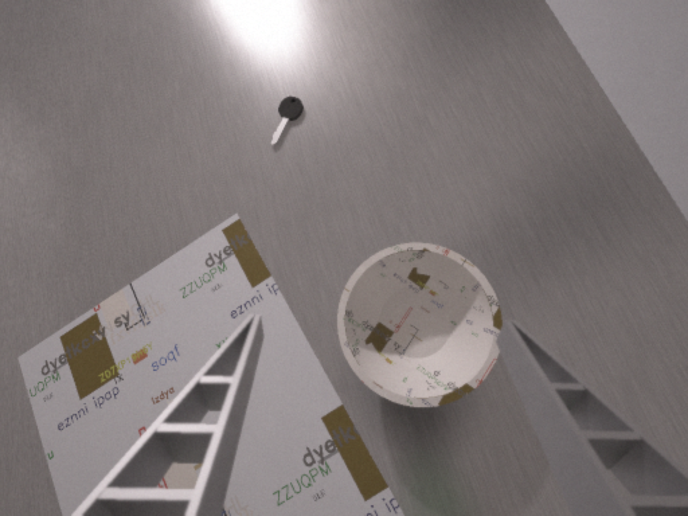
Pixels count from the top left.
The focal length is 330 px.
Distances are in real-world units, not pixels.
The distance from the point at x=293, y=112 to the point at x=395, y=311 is 6.9 inches.
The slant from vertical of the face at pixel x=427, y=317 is 90 deg.
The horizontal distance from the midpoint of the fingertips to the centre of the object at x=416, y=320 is 0.6 inches.
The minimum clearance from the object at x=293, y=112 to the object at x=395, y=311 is 5.1 inches.
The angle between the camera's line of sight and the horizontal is 74 deg.
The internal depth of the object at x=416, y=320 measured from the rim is 1.0 inches.
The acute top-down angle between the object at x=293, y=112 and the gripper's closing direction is 67 deg.
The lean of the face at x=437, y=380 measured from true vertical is 36 deg.
